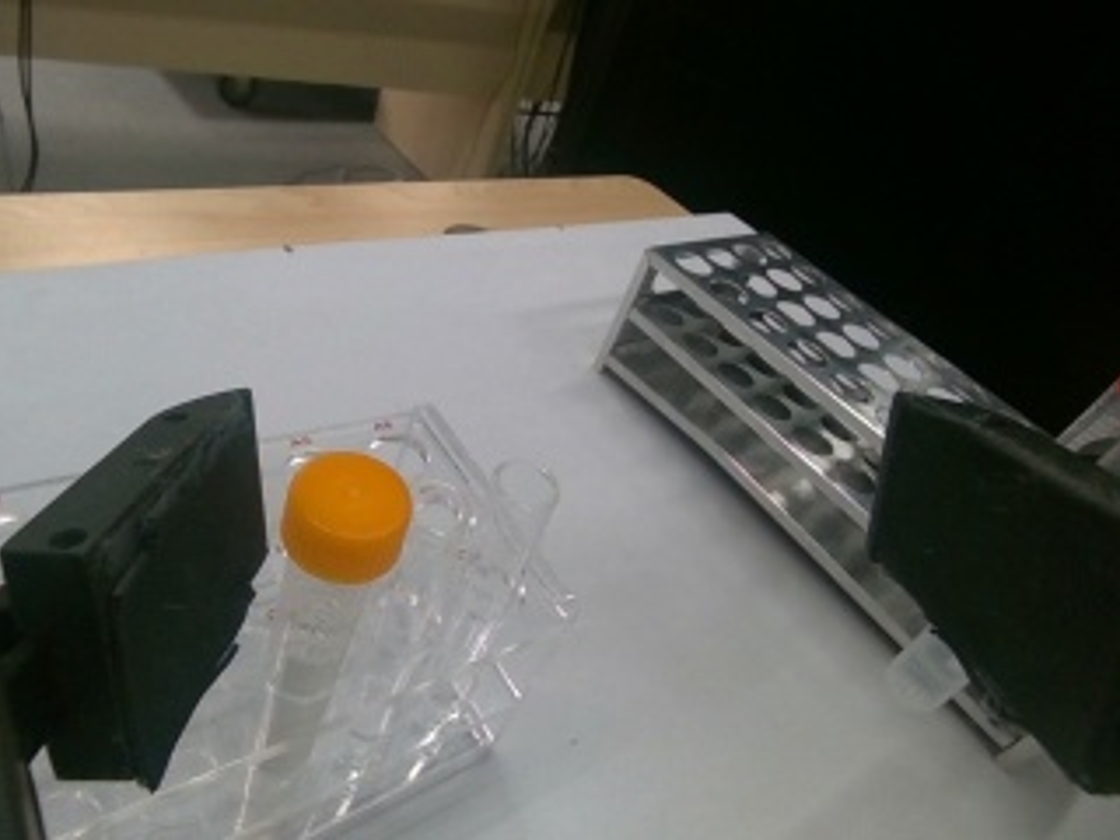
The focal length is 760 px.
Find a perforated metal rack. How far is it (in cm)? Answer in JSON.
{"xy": [806, 341], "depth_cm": 33.2}
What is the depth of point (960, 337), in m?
0.979
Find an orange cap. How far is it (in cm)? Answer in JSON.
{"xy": [348, 505], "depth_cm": 12.5}
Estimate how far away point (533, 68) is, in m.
1.768
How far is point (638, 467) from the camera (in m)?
0.351
